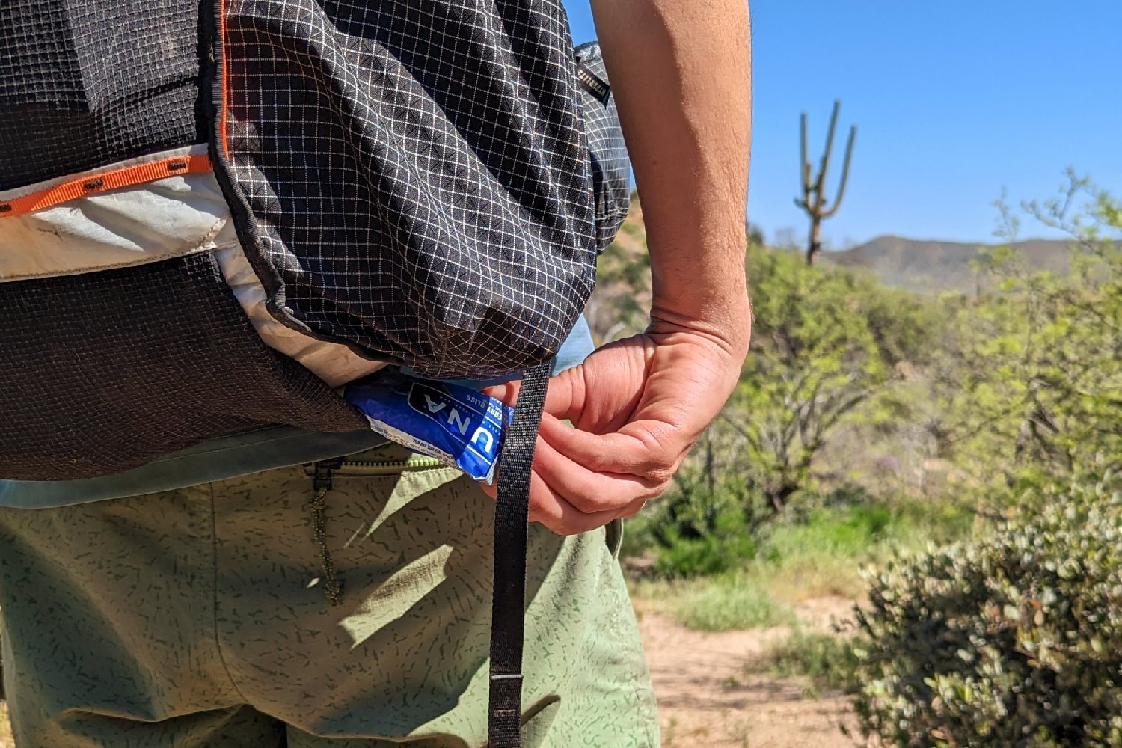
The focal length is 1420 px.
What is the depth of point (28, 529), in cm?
77.2
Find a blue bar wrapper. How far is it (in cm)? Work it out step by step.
Location: (435, 420)
Opposite edges: (348, 386), (500, 444)
Size in pixels = √((500 - 348)² + (444 - 386)²) = 163 px
Actual size ≈ 7.3 cm
Distance from the camera = focal length · actual size / size in pixels = 1420 · 7.3 / 163 = 63.6 cm
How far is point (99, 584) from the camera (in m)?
0.751
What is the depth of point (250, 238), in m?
0.570
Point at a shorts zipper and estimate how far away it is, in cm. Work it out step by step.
Location: (378, 467)
Opposite edges: (304, 471), (442, 463)
Size in pixels = √((442 - 304)² + (471 - 463)²) = 138 px
Actual size ≈ 7.0 cm
Distance from the camera = focal length · actual size / size in pixels = 1420 · 7.0 / 138 = 72.0 cm
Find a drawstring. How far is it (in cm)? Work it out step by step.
Location: (321, 527)
Opposite edges: (320, 461), (331, 604)
Size in pixels = √((331 - 320)² + (604 - 461)²) = 143 px
Actual size ≈ 7.3 cm
Distance from the camera = focal length · actual size / size in pixels = 1420 · 7.3 / 143 = 72.5 cm
